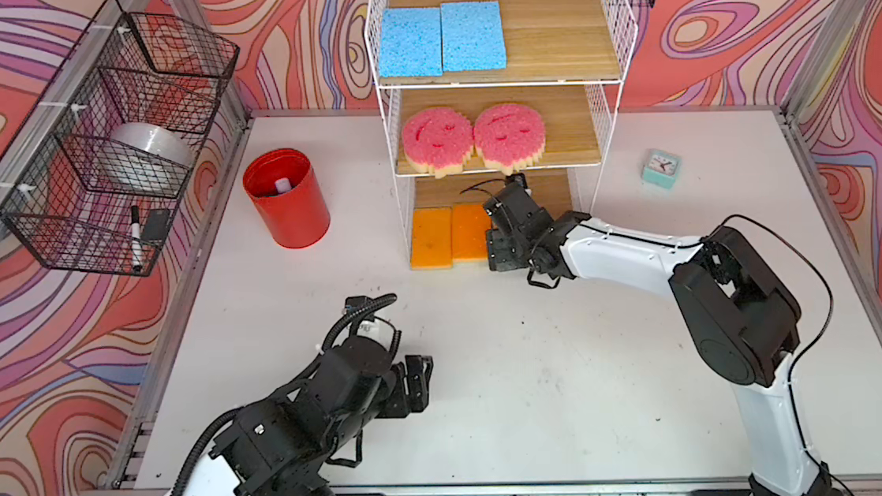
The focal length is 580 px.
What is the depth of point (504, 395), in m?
0.865
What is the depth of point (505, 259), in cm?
89.6
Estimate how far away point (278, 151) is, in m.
0.971
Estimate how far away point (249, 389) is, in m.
0.592
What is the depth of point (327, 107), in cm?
126.9
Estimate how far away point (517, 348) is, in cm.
90.7
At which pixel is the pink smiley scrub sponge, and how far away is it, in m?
(437, 138), 0.806 m
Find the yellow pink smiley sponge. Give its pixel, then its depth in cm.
(509, 136), 80.6 cm
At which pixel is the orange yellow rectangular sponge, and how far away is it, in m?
(431, 230), 1.004 m
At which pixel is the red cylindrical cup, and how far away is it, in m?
(283, 182), 1.005 m
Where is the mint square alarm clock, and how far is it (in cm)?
(659, 166), 112.2 cm
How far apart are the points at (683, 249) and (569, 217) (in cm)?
19.4
